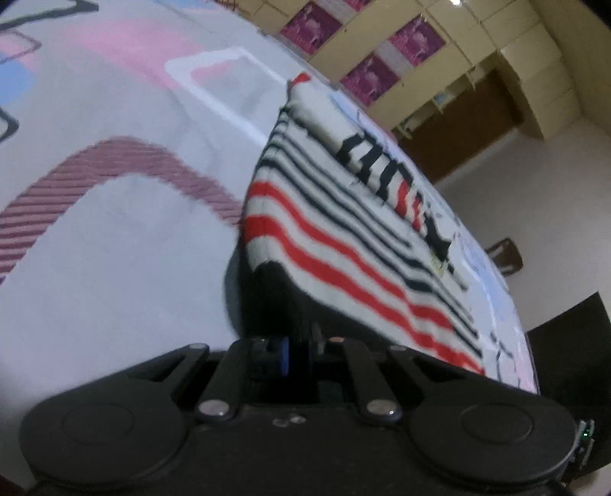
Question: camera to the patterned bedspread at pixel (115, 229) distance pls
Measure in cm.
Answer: roughly 11.5 cm

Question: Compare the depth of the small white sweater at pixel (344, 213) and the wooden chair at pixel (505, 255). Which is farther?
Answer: the wooden chair

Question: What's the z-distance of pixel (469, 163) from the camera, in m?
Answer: roughly 3.108 m

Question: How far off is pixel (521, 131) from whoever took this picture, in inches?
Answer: roughly 99.2 in

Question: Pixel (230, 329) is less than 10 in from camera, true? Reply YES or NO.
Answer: YES

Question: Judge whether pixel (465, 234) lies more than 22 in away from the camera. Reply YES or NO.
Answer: YES

